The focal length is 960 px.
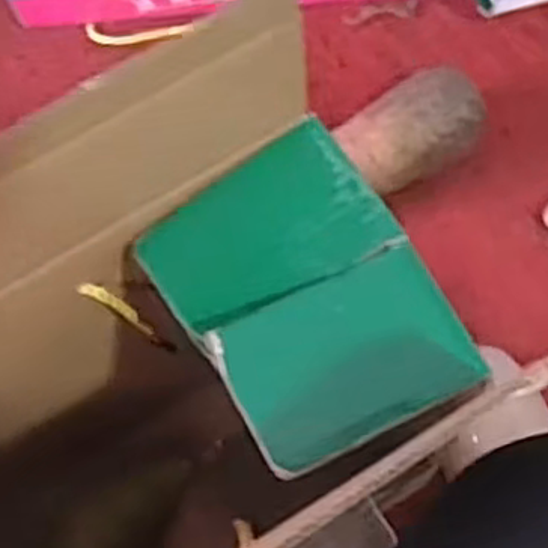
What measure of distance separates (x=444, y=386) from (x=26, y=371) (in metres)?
0.209

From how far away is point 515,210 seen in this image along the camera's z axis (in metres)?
0.782

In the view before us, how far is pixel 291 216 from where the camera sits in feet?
1.292

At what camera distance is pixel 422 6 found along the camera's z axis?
2.810 ft

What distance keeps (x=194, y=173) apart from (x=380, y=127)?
15.02 inches

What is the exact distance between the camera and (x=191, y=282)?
1.263ft

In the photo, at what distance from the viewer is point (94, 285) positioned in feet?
1.362

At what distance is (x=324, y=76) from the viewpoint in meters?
0.838

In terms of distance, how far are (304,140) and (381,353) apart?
0.095 meters

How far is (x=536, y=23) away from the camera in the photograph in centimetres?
83.0

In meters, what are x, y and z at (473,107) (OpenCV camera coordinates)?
(0.150, -0.123, 0.731)

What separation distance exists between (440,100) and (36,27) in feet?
1.161

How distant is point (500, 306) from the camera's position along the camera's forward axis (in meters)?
0.761

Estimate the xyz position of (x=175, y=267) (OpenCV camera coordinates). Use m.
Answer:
(-0.039, -0.002, 0.386)

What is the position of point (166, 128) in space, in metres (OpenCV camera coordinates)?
(-0.037, -0.050, 0.347)

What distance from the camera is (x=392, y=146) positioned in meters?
0.730

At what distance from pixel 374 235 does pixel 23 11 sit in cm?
55.6
